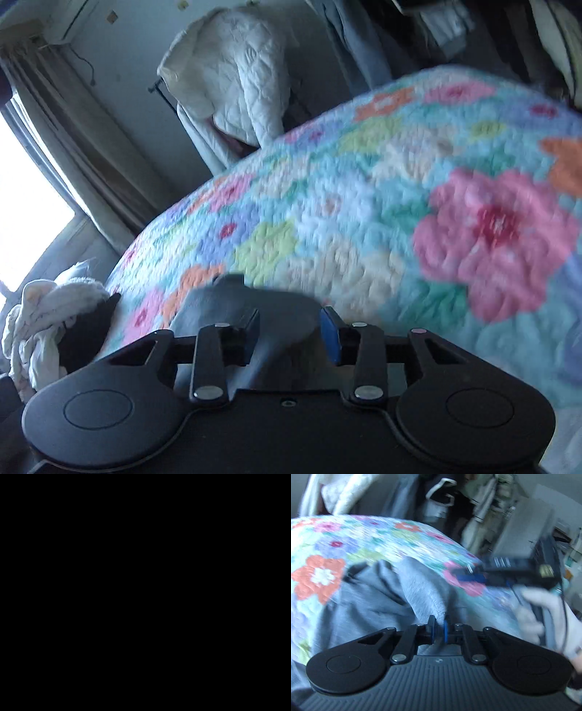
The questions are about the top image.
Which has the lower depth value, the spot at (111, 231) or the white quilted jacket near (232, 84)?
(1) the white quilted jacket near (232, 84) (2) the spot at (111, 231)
(1) the white quilted jacket near (232, 84)
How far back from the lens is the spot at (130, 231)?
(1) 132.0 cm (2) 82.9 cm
(1) 132.0 cm
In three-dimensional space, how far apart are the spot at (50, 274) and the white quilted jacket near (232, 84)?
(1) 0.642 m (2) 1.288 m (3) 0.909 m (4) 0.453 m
(2) 1.288 m
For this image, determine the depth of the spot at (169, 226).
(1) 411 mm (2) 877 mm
(2) 877 mm
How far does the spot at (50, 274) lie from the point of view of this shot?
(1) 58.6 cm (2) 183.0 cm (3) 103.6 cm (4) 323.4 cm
(3) 103.6 cm
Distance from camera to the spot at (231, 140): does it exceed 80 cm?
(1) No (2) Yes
(2) Yes
